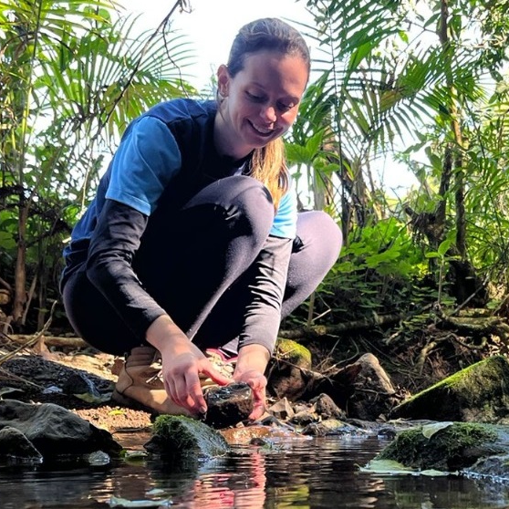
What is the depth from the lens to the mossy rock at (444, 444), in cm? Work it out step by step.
Edge pixels: (388, 444), (492, 443)
Physical span across the view ≈ 20.8 cm
Span in pixels = sqrt((492 - 388)^2 + (444 - 443)^2) = 104 px
Focal length ≈ 780 px
Depth = focal length * physical span / span in pixels = 780 * 20.8 / 104 = 156.0 cm
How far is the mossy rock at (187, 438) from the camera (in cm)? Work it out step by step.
Edge pixels: (144, 444), (229, 450)
Physical span across the view ≈ 18.8 cm
Span in pixels = sqrt((229 - 144)^2 + (450 - 444)^2) = 85 px
Depth = focal length * physical span / span in pixels = 780 * 18.8 / 85 = 172.5 cm
